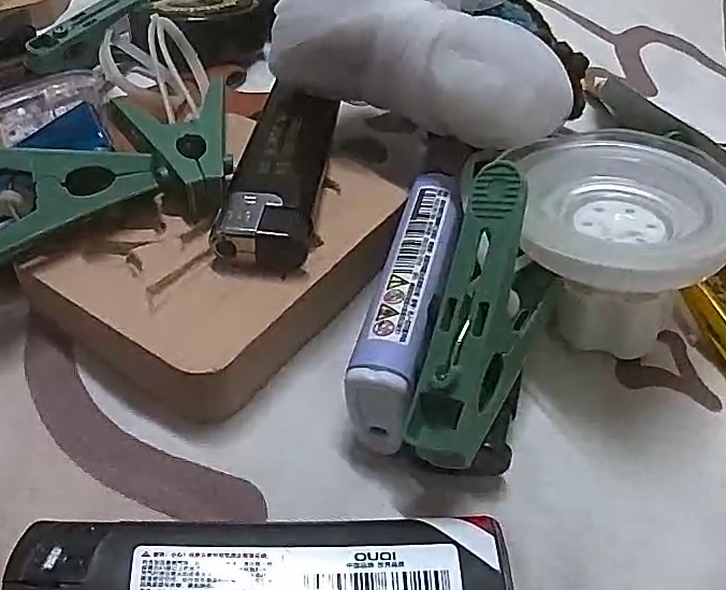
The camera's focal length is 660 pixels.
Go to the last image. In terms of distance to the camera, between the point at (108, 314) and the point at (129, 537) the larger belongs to the point at (108, 314).
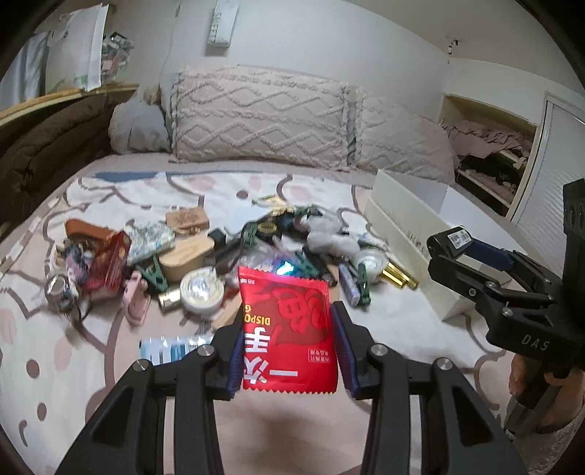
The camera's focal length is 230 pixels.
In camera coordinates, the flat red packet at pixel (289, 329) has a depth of 10.0 cm.
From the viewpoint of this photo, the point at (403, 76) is 97.3 cm away.
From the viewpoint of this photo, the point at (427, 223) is 31.1 cm away.
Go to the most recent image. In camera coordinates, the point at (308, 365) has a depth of 9.2 cm.
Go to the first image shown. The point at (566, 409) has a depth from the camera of 12.6 cm.
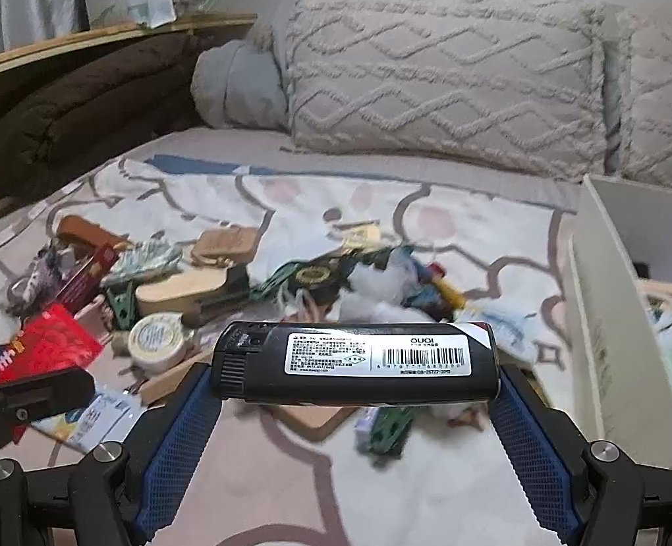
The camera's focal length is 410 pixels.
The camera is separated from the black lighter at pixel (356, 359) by 10.6 cm.
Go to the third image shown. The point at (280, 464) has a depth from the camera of 23.4 cm.
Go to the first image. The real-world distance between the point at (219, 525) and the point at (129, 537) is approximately 1.4 cm.
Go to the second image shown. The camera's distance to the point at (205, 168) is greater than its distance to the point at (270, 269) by 38.6 cm.
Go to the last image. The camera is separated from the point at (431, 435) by 24.4 cm.
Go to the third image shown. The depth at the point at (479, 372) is 10.1 cm.
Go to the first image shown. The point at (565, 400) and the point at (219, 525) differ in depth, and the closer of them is the point at (219, 525).
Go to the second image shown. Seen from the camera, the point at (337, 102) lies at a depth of 72.4 cm.
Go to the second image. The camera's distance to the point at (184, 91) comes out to 56.1 cm.
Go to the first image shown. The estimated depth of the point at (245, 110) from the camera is 18.3 cm.
